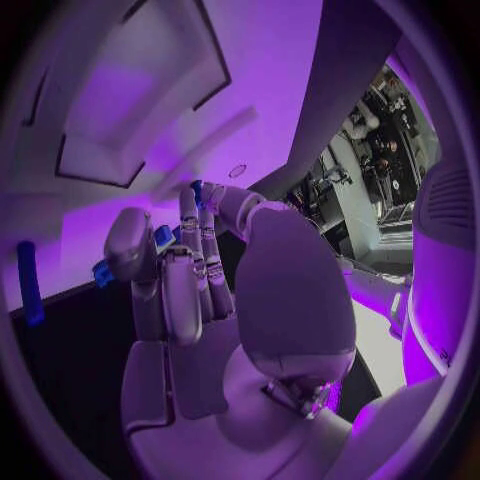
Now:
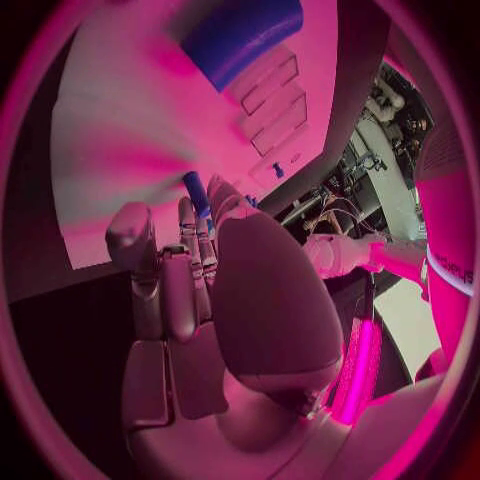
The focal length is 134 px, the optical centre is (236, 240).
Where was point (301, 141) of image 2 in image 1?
[246, 144]
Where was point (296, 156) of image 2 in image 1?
[240, 168]
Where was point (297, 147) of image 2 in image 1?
[239, 154]
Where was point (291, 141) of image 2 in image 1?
[220, 143]
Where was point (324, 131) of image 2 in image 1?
[291, 133]
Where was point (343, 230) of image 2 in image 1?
hidden
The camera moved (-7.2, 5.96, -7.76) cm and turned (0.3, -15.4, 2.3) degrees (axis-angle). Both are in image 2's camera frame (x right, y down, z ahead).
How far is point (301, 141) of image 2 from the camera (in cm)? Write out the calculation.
Same point in image 1: (246, 144)
Lens distortion: too large to triangulate
Estimated depth ≈ 18.8 cm
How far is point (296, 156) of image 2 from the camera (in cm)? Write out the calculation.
Same point in image 1: (240, 168)
Lens distortion: too large to triangulate
Estimated depth ≈ 22.0 cm
